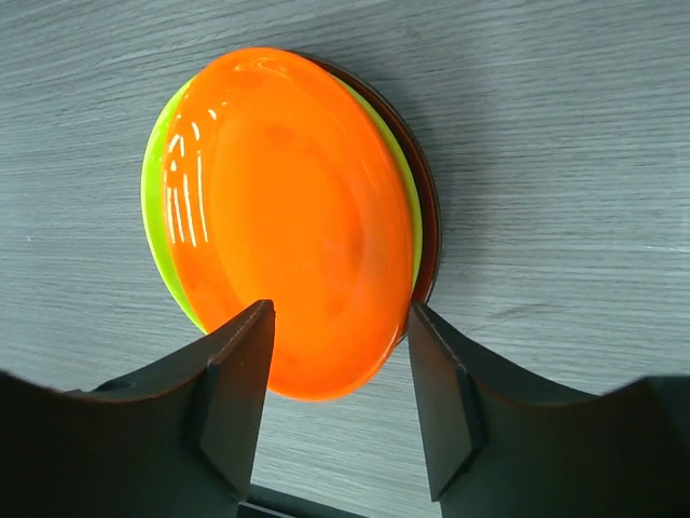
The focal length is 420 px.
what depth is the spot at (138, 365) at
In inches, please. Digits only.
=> 12.0
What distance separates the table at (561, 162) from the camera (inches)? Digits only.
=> 6.6
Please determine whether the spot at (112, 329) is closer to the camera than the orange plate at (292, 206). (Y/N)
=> N.
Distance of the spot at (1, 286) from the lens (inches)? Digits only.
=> 13.4
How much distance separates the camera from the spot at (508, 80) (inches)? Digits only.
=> 6.5
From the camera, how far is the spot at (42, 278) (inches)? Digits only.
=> 12.5
